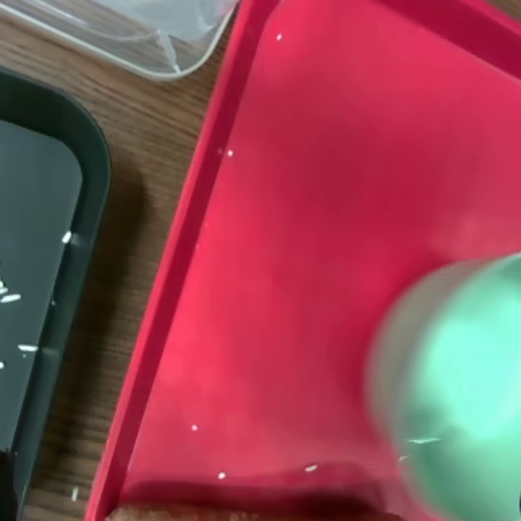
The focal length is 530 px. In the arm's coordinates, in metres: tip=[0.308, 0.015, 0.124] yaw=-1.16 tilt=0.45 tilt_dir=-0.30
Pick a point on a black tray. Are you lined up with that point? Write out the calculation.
Black tray: at (25, 180)
Going straight down, the gripper lands at: (173, 334)
Offset right in the image ≈ -0.056 m
Offset up in the image ≈ 0.062 m
Image right, in the arm's axes = (cos(yaw), sin(yaw)) = (cos(-1.16), sin(-1.16)) = (0.399, -0.917)
Image up, in the arm's axes = (-sin(yaw), cos(yaw)) = (0.917, 0.399)
Move = offset right × image right + offset up × image up = -0.056 × (0.399, -0.917) + 0.062 × (0.917, 0.399) = (0.035, 0.076) m
Target = tip + move = (0.308, 0.015) + (0.035, 0.076) = (0.343, 0.091) m
Length of the move = √(0.035² + 0.076²) = 0.084 m
Lined up (within 0.02 m)? 0.084 ≥ 0.02, so no
